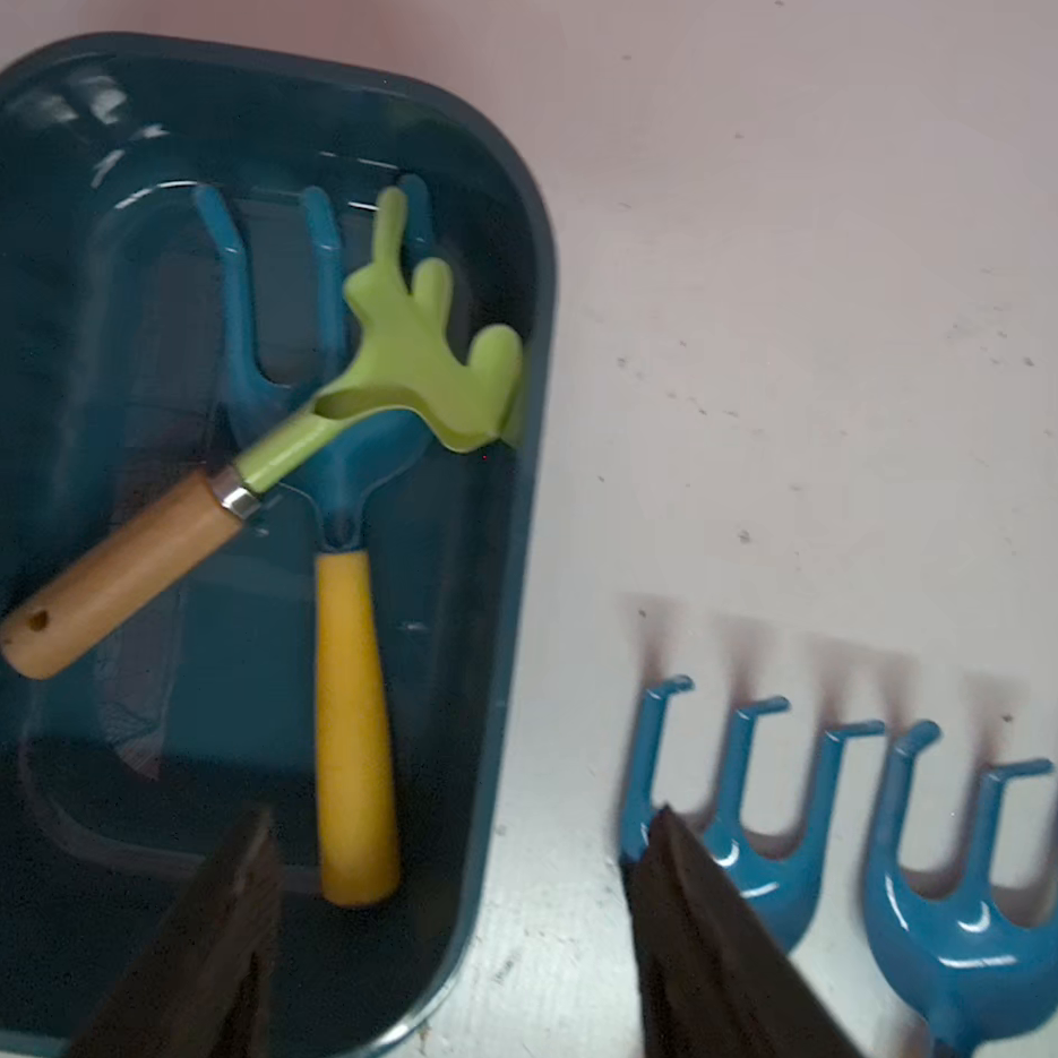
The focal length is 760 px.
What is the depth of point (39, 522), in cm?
25.3
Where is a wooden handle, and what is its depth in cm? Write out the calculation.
Position in the image: (168, 539)
Opposite edges: (9, 662), (218, 499)
Span in pixels = √((218 − 9)² + (662 − 499)²) = 265 px
Actual span ≈ 7.8 cm
Distance = focal length × actual span / span in pixels = 760 × 7.8 / 265 = 22.4 cm
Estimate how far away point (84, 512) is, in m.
0.26
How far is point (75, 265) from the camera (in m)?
0.26
